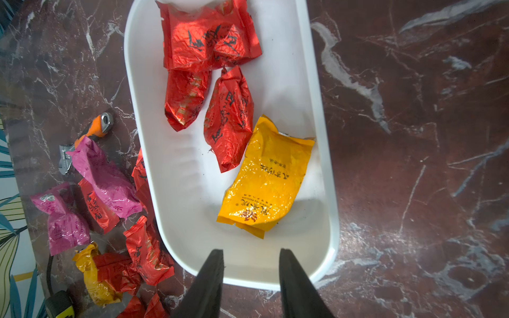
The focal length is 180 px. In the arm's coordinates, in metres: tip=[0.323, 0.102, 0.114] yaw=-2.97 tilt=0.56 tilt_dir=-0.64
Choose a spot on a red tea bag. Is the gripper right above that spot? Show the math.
Red tea bag: at (228, 117)
Where the gripper would land: (284, 208)
Offset right in the image ≈ -0.049 m
Offset up in the image ≈ 0.079 m
Image right, in the arm's axes = (cos(yaw), sin(yaw)) = (cos(-2.97), sin(-2.97)) = (-0.985, -0.171)
Image up, in the arm's axes = (-sin(yaw), cos(yaw)) = (0.171, -0.985)
Move = offset right · image right + offset up · image up = -0.049 · (-0.985, -0.171) + 0.079 · (0.171, -0.985) = (0.062, -0.069) m
New position = tip + move = (0.323, 0.102) + (0.062, -0.069) = (0.385, 0.033) m
Distance to move = √(0.062² + (-0.069)²) = 0.093 m
Lined up (within 0.02 m)? 0.093 ≥ 0.02, so no
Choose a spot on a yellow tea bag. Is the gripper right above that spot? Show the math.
Yellow tea bag: at (258, 199)
Where the gripper would land: (284, 208)
Offset right in the image ≈ -0.023 m
Offset up in the image ≈ 0.008 m
Image right, in the arm's axes = (cos(yaw), sin(yaw)) = (cos(-2.97), sin(-2.97)) = (-0.985, -0.171)
Image up, in the arm's axes = (-sin(yaw), cos(yaw)) = (0.171, -0.985)
Move = offset right · image right + offset up · image up = -0.023 · (-0.985, -0.171) + 0.008 · (0.171, -0.985) = (0.024, -0.004) m
New position = tip + move = (0.323, 0.102) + (0.024, -0.004) = (0.347, 0.098) m
Distance to move = √(0.024² + (-0.004)²) = 0.024 m
Lined up (within 0.02 m)? 0.024 ≥ 0.02, so no
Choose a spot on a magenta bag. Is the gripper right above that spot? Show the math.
Magenta bag: at (67, 228)
Where the gripper would land: (284, 208)
Offset right in the image ≈ -0.401 m
Offset up in the image ≈ -0.093 m
Image right, in the arm's axes = (cos(yaw), sin(yaw)) = (cos(-2.97), sin(-2.97)) = (-0.985, -0.171)
Image up, in the arm's axes = (-sin(yaw), cos(yaw)) = (0.171, -0.985)
Move = offset right · image right + offset up · image up = -0.401 · (-0.985, -0.171) + (-0.093) · (0.171, -0.985) = (0.379, 0.160) m
New position = tip + move = (0.323, 0.102) + (0.379, 0.160) = (0.702, 0.262) m
Distance to move = √(0.379² + 0.160²) = 0.411 m
Lined up (within 0.02 m)? 0.411 ≥ 0.02, so no
